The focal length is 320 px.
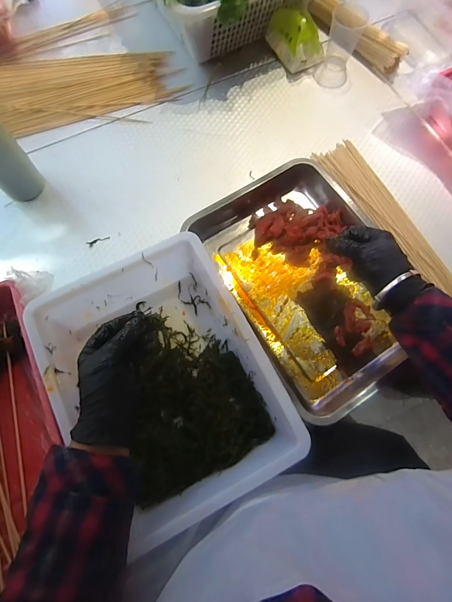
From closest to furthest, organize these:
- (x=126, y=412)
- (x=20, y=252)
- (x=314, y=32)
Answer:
(x=126, y=412) < (x=20, y=252) < (x=314, y=32)

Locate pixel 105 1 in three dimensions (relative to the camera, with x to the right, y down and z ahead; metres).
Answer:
(-0.251, -0.625, 0.676)

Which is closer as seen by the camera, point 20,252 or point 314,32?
point 20,252

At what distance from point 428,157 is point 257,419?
0.556 m

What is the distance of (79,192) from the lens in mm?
558

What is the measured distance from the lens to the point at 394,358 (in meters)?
0.467

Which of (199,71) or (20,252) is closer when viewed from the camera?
(20,252)

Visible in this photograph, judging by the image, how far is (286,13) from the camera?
0.603 m

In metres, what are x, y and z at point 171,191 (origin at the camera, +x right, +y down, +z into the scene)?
(-0.095, -0.190, 0.562)

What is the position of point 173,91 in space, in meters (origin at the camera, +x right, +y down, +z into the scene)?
(-0.100, -0.397, 0.613)

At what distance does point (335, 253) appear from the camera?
0.419 meters

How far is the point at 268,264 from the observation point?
1.702 ft

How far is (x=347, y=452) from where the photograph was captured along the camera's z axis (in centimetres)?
42.0

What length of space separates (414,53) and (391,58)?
0.094 metres

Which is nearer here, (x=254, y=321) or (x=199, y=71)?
(x=254, y=321)

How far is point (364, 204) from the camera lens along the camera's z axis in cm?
54.2

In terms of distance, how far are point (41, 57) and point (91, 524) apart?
78.9cm

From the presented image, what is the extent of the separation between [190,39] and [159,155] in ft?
0.711

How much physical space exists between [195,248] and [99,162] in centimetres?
29.3

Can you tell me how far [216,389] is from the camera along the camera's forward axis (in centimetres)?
44.8

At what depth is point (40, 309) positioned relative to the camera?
16.05 inches

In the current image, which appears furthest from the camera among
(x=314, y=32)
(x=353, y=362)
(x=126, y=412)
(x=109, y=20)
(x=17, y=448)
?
(x=109, y=20)

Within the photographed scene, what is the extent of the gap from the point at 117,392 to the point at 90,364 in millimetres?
40
